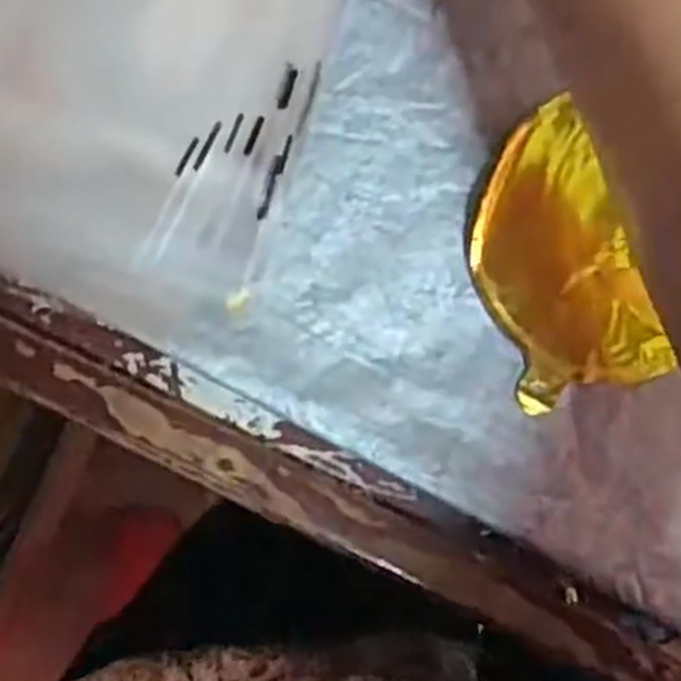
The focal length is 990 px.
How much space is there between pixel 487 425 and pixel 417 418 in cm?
2.7

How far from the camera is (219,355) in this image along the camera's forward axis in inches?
13.85

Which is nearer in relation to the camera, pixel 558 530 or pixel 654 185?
pixel 654 185

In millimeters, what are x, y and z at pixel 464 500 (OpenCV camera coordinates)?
(43, 58, 366)

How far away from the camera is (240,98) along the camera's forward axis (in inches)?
13.82

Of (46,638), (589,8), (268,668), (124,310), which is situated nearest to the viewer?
(589,8)

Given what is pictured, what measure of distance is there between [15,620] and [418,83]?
647 millimetres

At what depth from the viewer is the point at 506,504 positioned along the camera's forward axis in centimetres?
37.0

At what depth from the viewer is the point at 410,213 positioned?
37.1cm

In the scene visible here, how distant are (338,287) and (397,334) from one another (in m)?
0.028

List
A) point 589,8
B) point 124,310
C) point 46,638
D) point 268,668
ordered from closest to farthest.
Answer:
point 589,8
point 124,310
point 268,668
point 46,638

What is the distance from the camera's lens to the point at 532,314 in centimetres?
38.2

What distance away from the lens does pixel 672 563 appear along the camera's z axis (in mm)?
384

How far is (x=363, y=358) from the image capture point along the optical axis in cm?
36.2

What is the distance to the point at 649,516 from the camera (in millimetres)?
383

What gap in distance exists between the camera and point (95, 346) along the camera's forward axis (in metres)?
0.344

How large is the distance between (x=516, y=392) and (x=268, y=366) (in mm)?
94

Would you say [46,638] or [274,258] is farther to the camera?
[46,638]

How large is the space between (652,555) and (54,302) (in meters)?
0.237

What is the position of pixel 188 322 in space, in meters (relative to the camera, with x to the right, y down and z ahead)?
(-0.055, -0.007, 0.350)

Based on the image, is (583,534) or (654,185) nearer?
(654,185)

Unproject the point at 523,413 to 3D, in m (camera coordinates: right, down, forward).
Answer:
(0.066, 0.027, 0.377)

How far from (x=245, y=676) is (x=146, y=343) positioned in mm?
133
